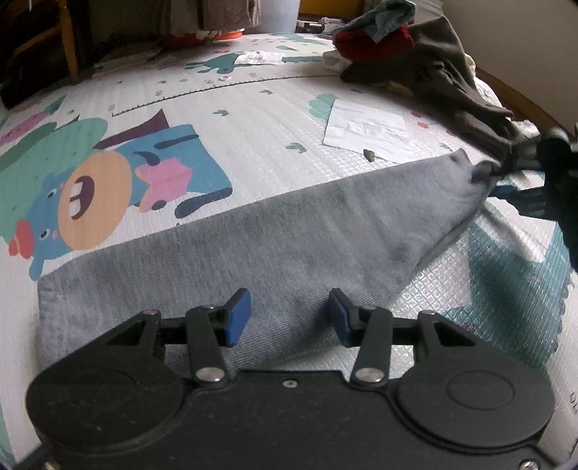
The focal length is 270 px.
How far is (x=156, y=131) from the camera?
0.323 meters

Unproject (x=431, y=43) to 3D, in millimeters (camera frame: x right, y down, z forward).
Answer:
(302, -403, 402)

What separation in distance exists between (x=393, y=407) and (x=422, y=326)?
41 mm

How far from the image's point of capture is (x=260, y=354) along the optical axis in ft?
0.465

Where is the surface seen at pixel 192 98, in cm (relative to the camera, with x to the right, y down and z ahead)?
(-17.1, -23.5, 40.2)

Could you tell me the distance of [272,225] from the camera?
195mm

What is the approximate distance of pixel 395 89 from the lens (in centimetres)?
49.9

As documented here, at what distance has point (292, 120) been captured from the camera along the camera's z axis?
360 mm

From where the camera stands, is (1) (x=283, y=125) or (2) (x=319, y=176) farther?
(1) (x=283, y=125)

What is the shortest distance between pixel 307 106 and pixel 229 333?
392 mm

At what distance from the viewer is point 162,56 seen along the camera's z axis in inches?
24.66

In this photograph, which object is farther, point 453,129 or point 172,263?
point 453,129

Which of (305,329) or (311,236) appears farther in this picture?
(311,236)

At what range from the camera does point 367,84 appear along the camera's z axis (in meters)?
0.522

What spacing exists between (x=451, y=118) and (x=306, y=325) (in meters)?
0.528

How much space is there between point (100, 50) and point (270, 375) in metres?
1.266

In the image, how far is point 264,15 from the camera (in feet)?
2.959
